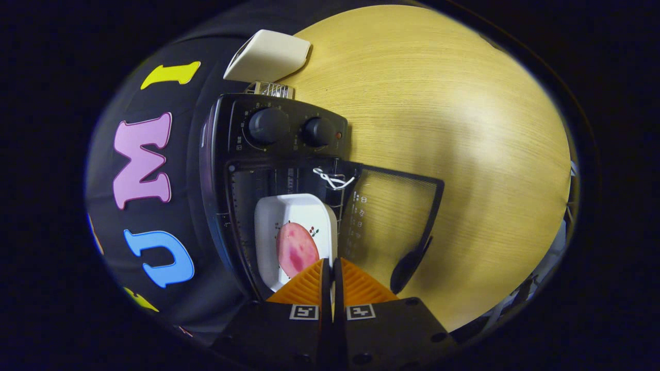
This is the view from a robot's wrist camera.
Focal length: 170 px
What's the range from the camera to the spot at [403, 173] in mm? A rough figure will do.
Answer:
Approx. 172 millimetres.
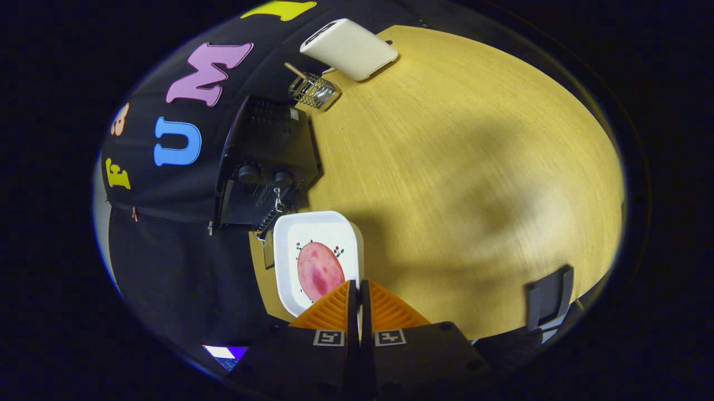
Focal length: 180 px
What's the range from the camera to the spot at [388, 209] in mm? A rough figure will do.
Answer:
Approx. 243 millimetres.
